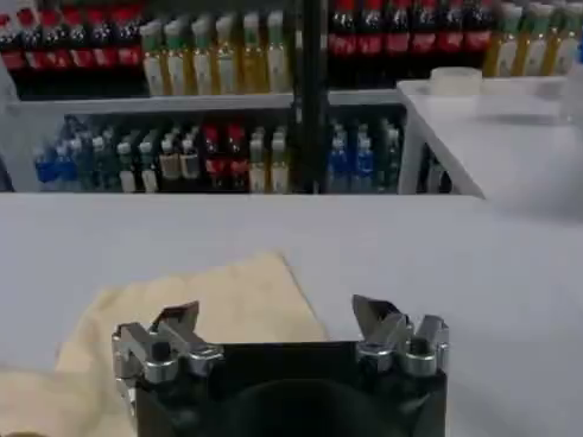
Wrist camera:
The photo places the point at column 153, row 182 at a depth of 1285mm.
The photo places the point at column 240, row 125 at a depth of 1269mm.
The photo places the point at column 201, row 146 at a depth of 1256mm.
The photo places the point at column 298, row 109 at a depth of 1091mm.
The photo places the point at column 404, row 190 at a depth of 1067mm.
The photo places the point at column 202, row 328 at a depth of 287mm.
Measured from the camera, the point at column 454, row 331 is 285mm away.
